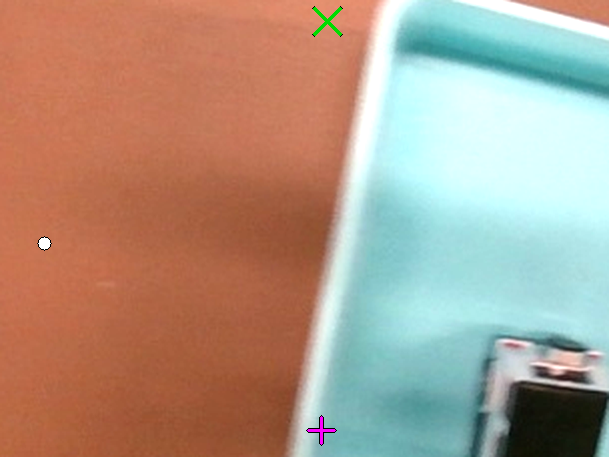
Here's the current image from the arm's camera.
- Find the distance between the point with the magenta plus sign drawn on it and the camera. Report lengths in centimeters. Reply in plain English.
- From where the picture was taken, the point with the magenta plus sign drawn on it is about 38 centimetres away.
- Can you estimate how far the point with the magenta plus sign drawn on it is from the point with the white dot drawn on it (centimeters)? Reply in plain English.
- The estimated distance from the point with the magenta plus sign drawn on it to the point with the white dot drawn on it is 16 centimetres.
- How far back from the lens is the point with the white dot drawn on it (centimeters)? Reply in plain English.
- The distance between the lens and the point with the white dot drawn on it is 38 centimetres.
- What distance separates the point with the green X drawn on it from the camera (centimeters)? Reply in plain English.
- In this image, the depth of the point with the green X drawn on it is roughly 35 centimetres.
